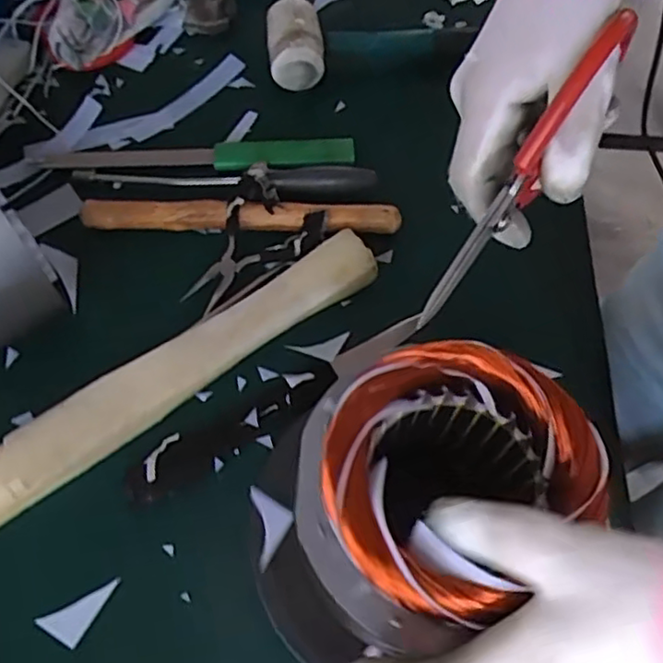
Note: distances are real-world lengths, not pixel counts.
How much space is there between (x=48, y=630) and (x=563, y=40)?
1.368 feet

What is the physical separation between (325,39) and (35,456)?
41.6cm

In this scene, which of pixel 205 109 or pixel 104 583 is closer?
pixel 104 583

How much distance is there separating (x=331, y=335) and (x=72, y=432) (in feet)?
0.613

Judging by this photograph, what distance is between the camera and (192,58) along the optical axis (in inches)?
22.95

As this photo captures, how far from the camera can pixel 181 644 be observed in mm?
380

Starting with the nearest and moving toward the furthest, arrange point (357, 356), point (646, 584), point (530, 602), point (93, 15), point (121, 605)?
point (646, 584)
point (530, 602)
point (121, 605)
point (357, 356)
point (93, 15)

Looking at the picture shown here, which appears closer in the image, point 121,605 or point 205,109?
point 121,605

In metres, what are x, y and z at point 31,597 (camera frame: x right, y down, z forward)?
(-0.182, 0.161, 0.389)

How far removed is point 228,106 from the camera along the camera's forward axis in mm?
558

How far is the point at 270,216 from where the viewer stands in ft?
1.633

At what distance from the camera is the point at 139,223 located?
495mm

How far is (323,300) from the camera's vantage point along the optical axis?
0.458m

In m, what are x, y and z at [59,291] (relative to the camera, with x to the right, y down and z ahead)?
(-0.187, -0.027, 0.442)

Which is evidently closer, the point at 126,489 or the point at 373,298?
the point at 126,489

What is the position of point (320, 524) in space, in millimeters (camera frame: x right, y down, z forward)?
(-5, 91, 302)

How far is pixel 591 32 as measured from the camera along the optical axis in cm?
27.3

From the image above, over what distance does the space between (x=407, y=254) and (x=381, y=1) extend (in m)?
0.279

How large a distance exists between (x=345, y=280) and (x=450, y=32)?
0.283 meters

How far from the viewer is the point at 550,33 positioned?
272mm

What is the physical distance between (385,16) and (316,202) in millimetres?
223

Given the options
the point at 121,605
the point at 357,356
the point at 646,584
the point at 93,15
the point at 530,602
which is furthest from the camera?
the point at 93,15

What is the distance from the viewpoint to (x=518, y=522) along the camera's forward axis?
248 mm
